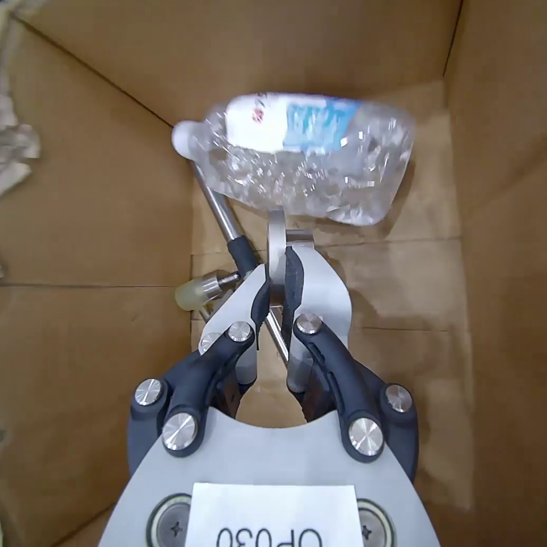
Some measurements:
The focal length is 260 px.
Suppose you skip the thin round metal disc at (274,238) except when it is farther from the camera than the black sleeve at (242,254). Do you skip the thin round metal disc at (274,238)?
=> yes
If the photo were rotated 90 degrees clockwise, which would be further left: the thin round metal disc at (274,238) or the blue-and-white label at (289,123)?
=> the thin round metal disc
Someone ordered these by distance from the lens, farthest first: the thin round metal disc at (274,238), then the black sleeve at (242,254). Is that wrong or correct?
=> wrong
